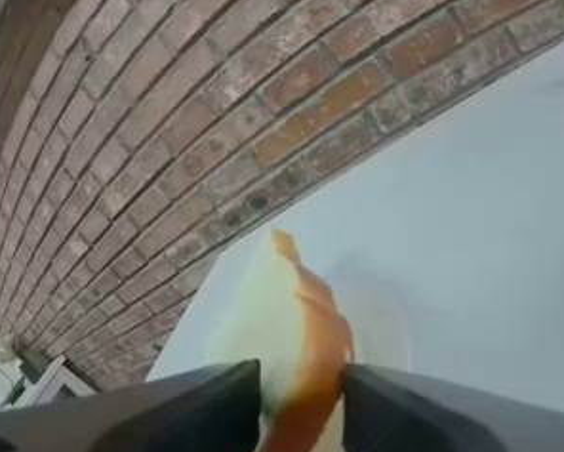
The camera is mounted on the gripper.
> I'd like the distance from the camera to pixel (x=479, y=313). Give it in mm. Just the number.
142
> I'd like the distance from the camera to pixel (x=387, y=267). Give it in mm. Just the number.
228
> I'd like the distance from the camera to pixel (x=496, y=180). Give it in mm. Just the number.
204
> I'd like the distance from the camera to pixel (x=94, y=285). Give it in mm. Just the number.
689
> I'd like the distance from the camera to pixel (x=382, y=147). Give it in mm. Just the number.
403
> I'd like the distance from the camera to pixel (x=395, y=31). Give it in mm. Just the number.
324
